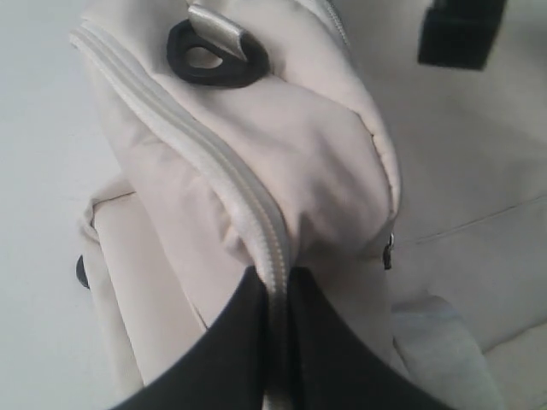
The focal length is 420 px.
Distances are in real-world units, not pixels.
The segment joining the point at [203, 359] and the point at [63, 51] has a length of 39 cm.
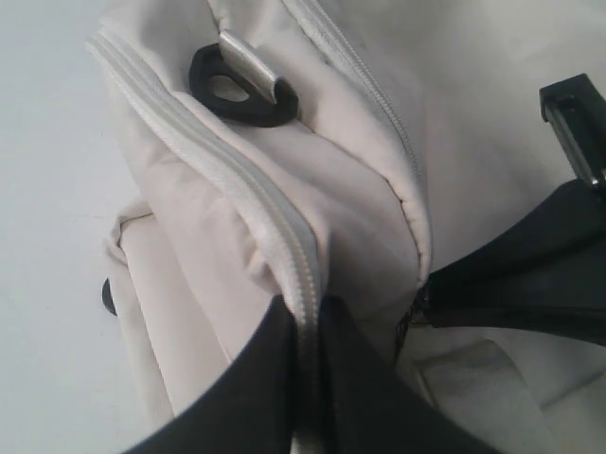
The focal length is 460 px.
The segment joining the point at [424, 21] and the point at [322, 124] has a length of 18 cm.
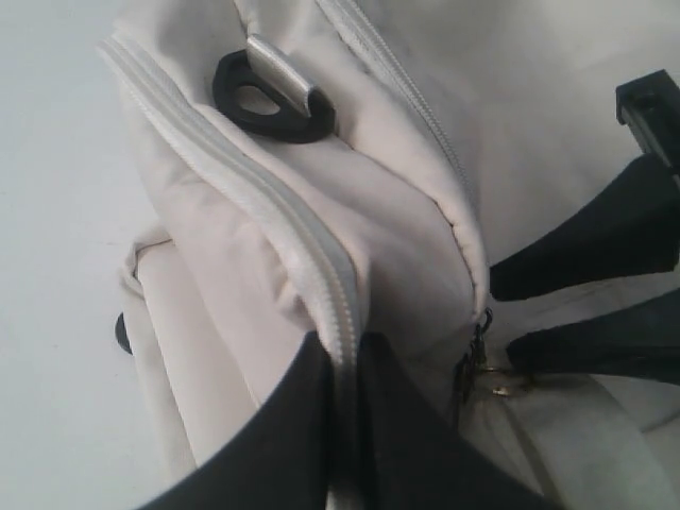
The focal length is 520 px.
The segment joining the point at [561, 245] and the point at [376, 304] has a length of 9 cm.
